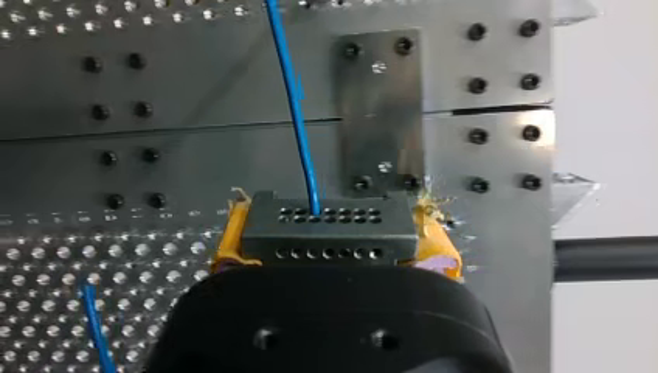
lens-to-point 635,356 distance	0.34 meters
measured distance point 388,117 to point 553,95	0.10 meters
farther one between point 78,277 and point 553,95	point 78,277
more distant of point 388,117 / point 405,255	point 388,117
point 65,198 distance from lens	0.33 meters
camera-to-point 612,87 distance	0.31 meters
